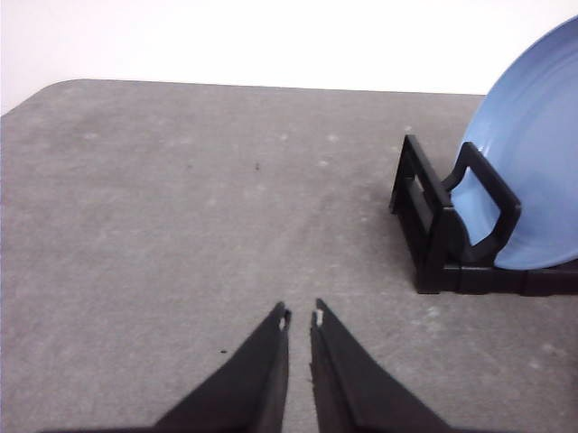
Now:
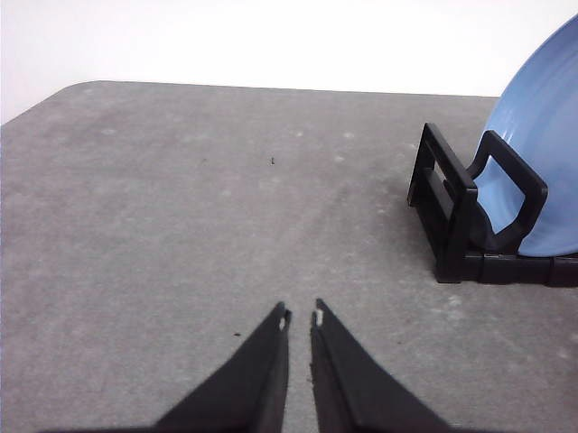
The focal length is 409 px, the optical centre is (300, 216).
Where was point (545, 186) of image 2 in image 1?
[518, 203]
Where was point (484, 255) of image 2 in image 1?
[462, 267]
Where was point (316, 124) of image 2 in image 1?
[301, 126]
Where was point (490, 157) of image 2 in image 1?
[469, 168]
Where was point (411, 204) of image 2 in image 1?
[393, 211]
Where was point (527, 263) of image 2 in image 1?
[503, 274]
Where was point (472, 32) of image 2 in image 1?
[455, 31]
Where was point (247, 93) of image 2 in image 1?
[232, 92]
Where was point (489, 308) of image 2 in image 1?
[466, 318]
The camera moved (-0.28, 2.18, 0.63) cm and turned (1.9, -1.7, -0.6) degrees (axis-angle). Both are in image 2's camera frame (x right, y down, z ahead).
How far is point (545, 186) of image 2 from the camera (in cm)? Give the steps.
Match in image 1: (518, 203)
Lens distortion: small
Without the rotation = (518, 203) rotated by (-1.9, 1.7, 0.6) degrees = (534, 219)
Disparity in y = 219 − 186 = 33 px
Pixels from centre = 219 − 216 = 3 px
Depth = (focal length × move down − pixels from centre × move ahead) / disparity = (409 × 2.18 − 3 × 0.63) / 33 = (891.62 − 1.89) / 33 = 889.73 / 33 = 27.0 cm
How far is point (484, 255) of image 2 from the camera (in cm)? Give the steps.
Match in image 1: (462, 267)
Lens distortion: small
Without the rotation = (462, 267) rotated by (-1.9, 1.7, 0.6) degrees = (476, 283)
Disparity in y = 283 − 255 = 28 px
Pixels from centre = 283 − 216 = 67 px
Depth = (focal length × move down − pixels from centre × move ahead) / disparity = (409 × 2.18 − 67 × 0.63) / 28 = (891.62 − 42.21) / 28 = 849.41 / 28 = 30.3 cm
